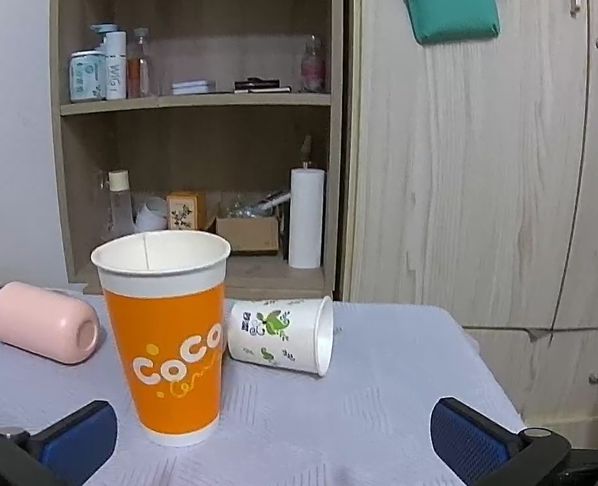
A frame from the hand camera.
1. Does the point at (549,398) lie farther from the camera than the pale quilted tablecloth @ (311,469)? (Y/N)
Y.
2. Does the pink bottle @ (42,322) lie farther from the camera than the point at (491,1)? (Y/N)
N.
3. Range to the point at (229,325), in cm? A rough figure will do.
Approx. 41 centimetres.
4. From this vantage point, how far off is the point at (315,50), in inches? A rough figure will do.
Approx. 38 inches.
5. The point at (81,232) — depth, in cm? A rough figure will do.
Approx. 87 centimetres.
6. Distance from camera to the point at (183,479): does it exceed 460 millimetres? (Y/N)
N.
